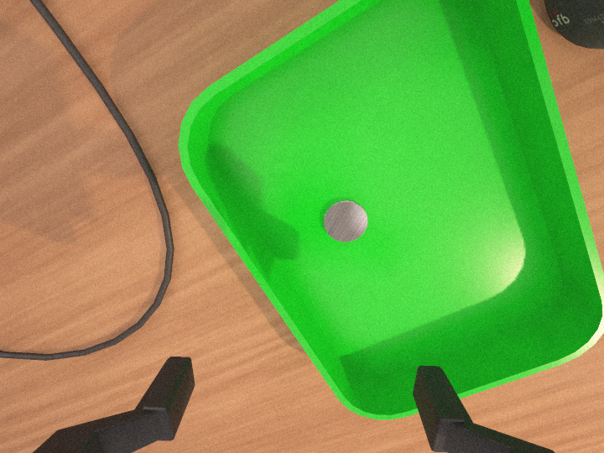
The distance separating the tray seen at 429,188 from the fingertips is 9.7 centimetres.
To grasp the coin, the jaws have to slide right.
Considering pixel 79,371 and pixel 23,444, the one nearest the gripper tips turns out to be pixel 79,371.
In the plane perpendicular to the gripper's axis, the tool must move to align with pixel 312,262 by 0.3 centimetres to the right and 2.2 centimetres up.
The approach-axis offset between the TCP and the coin is 4.8 centimetres.
